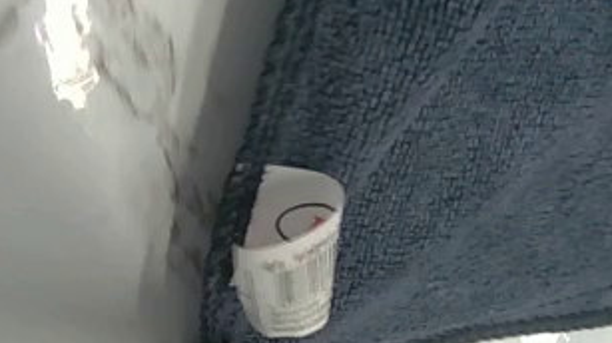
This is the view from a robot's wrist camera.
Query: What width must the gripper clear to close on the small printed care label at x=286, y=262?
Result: 0.6 inches.
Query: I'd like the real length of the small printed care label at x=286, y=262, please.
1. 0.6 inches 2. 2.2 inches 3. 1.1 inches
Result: 3. 1.1 inches
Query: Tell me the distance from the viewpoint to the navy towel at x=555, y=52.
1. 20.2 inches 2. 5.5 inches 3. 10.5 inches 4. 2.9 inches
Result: 2. 5.5 inches
